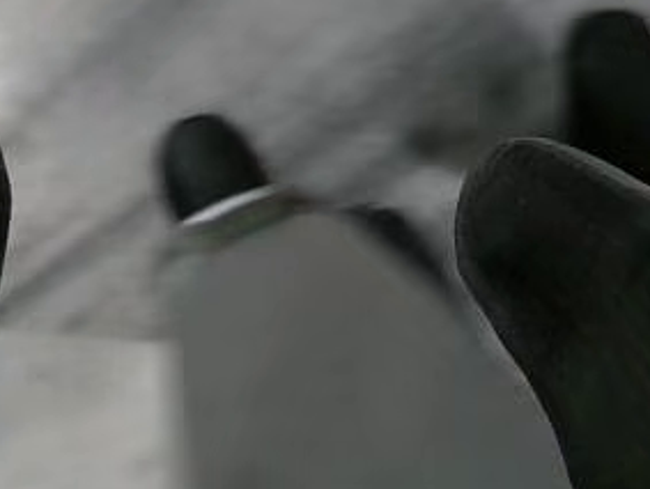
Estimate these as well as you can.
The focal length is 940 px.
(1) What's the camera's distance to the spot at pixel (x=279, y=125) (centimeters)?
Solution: Close to 61.1cm.
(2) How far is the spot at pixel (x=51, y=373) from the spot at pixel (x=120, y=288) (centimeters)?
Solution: Roughly 7.3cm.
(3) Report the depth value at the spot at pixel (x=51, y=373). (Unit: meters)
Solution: Looks like 0.616m.
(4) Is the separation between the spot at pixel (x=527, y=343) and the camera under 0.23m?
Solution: yep
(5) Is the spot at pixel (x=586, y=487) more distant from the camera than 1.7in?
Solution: yep
